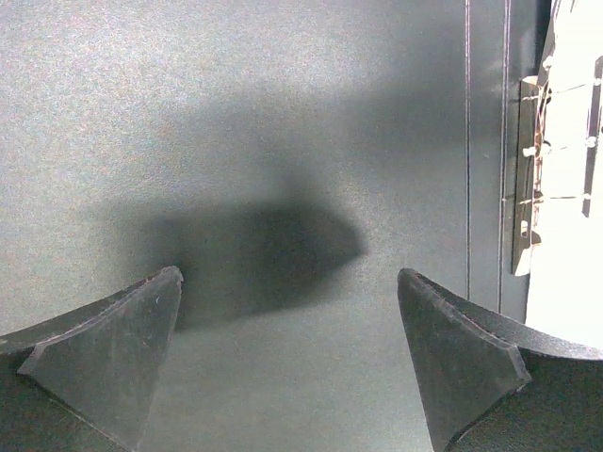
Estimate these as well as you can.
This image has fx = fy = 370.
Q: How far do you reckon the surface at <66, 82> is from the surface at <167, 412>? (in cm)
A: 14.6 centimeters.
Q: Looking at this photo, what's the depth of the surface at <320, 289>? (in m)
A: 0.173 meters.
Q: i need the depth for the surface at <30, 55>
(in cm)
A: 12.2 centimeters.
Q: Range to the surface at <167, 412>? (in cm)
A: 17.3 centimeters.
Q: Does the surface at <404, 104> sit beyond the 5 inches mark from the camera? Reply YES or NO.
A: YES.
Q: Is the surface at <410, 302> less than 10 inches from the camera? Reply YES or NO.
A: YES.
